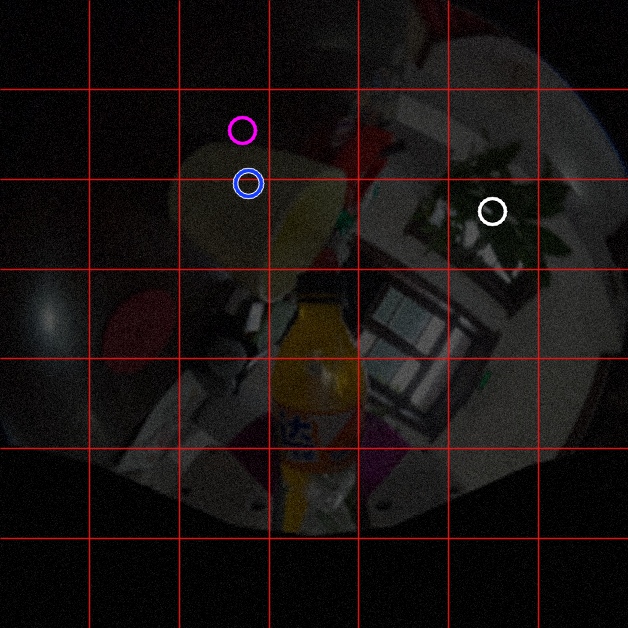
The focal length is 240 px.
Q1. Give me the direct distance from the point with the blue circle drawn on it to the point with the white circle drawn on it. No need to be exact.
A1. 491 millimeters

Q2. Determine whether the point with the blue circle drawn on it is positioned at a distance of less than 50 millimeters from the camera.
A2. no

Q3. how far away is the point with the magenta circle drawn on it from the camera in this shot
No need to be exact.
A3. 145 millimeters

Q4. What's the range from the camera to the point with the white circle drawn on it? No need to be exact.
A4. 367 millimeters

